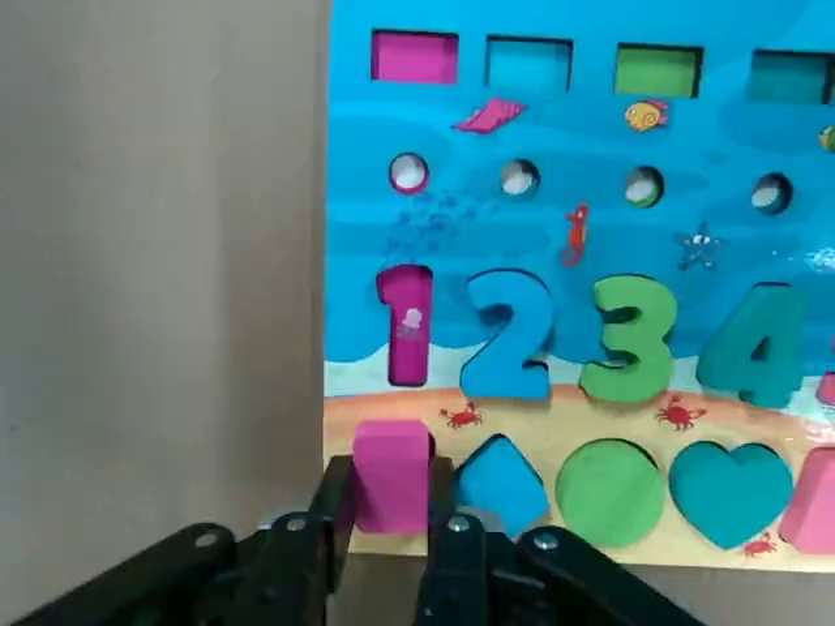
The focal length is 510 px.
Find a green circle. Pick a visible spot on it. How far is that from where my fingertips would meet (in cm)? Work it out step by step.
Where the fingertips would meet: pixel (392, 484), depth ~ 15.6 cm
Green circle: pixel (609, 483), depth ~ 17.1 cm
Ahead = object depth - fingertip depth = 17.1 - 15.6 = 1.5 cm
Right of the fingertips ~ 7.3 cm
Down from the fingertips ~ 0.5 cm
Total distance = sqrt(ahead**2 + right**2 + down**2) = sqrt(1.5**2 + 7.3**2 + 0.5**2) = 7.5 cm
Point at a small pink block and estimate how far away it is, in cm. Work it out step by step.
Location: (389, 449)
Edge pixels: (392, 421), (392, 532)
Size in the image = 532 - 421 = 111 px
Real size ~ 3.3 cm
Distance = focal length * real size / size in the image = 510 * 3.3 / 111 = 15.2 cm
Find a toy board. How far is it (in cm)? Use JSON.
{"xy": [581, 235], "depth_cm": 16.3}
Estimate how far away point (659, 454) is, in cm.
17.6
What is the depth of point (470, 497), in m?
0.172
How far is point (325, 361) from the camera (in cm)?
16.9
